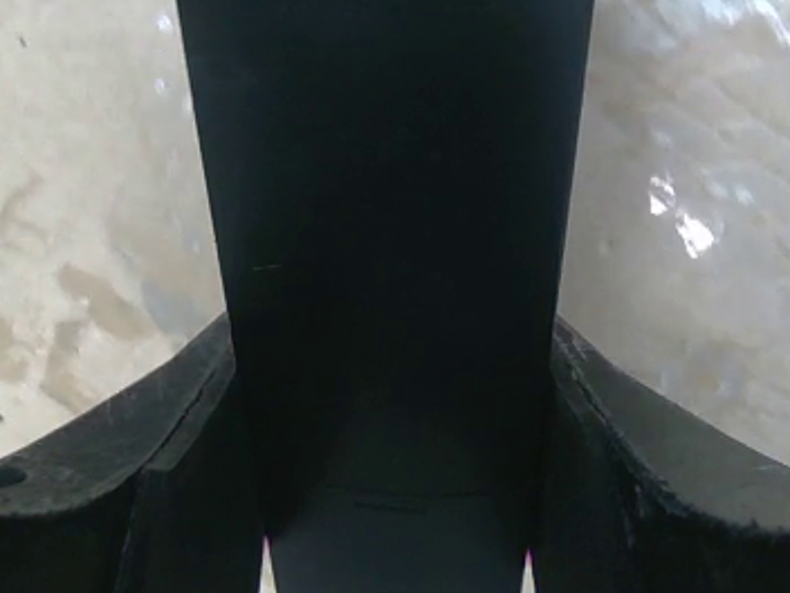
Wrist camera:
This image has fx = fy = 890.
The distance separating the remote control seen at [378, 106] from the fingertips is 68 millimetres.
